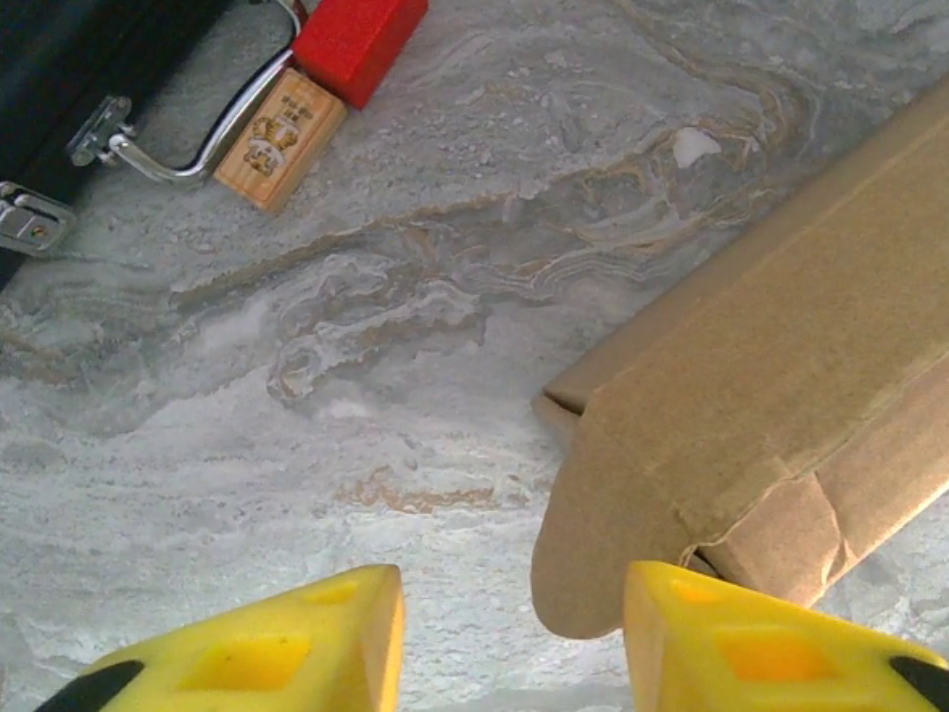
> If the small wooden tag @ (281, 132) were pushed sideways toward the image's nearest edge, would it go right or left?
left
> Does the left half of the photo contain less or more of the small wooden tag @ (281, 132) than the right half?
more
